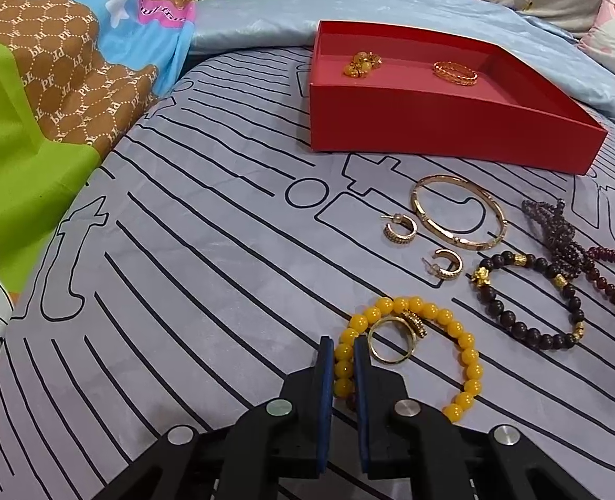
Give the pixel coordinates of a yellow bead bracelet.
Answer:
(426,340)

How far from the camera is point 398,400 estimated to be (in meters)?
0.071

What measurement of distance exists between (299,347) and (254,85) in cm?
27.6

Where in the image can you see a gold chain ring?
(456, 73)

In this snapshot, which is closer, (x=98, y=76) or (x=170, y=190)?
(x=170, y=190)

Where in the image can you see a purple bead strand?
(552, 230)

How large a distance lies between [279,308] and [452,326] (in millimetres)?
78

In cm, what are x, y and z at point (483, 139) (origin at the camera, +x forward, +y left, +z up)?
(19.5, -12.3, 8.0)

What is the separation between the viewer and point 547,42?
0.565 m

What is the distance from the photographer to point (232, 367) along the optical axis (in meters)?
0.127

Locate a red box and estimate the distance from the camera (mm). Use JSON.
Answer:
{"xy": [447, 122], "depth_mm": 189}

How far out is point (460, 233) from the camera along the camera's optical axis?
0.555 ft

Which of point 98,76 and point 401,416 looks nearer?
point 401,416

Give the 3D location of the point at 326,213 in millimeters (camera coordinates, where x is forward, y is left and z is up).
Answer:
(180, -11, 20)

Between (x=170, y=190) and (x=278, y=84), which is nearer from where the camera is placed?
(x=170, y=190)

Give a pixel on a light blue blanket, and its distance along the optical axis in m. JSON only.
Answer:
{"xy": [258, 14], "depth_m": 0.396}

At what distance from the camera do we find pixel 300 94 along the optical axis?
0.282 meters

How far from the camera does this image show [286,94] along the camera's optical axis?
28.3 cm

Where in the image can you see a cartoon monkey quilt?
(44, 25)

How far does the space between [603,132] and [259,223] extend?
275 millimetres

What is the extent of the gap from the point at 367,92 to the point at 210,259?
13.2cm

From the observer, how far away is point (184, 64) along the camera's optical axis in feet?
1.273

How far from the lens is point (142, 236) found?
174mm
